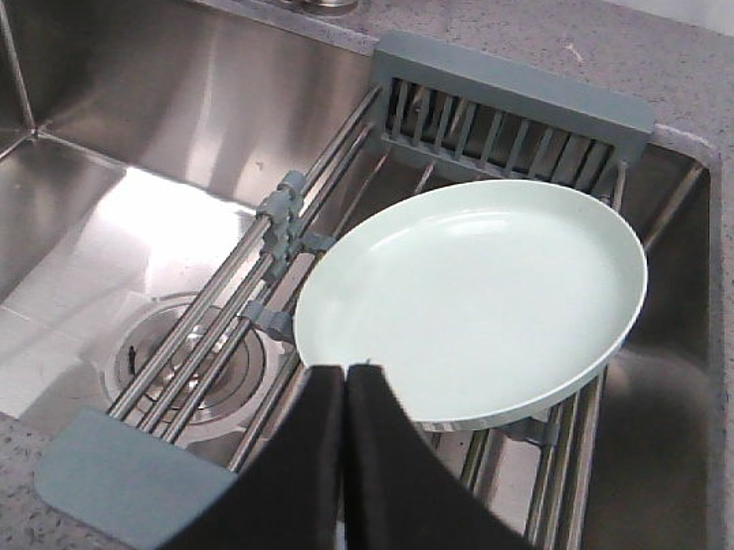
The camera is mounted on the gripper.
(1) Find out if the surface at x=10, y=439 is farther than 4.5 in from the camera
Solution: Yep.
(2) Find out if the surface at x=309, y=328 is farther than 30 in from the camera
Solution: Nope.
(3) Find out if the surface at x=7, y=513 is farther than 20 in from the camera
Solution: Nope.
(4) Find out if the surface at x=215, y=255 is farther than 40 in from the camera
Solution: Nope.
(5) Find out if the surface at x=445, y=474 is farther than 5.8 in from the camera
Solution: Nope.
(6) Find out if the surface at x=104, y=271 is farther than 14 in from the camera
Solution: Yep.
